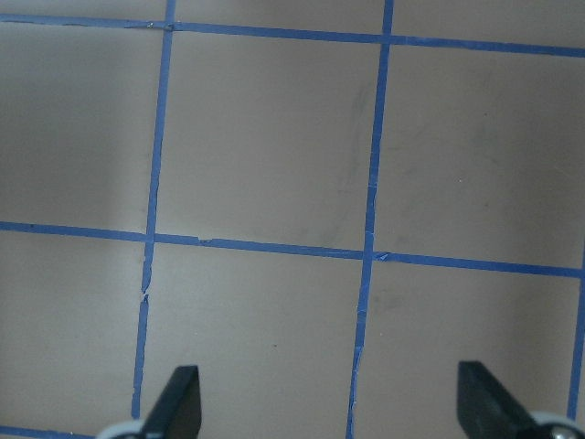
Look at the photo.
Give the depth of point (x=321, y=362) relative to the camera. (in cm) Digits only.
47.1

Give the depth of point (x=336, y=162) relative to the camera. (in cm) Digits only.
46.8

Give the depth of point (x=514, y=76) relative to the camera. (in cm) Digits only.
45.9

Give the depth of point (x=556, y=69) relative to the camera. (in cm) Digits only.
45.7

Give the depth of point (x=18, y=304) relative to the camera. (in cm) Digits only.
48.3

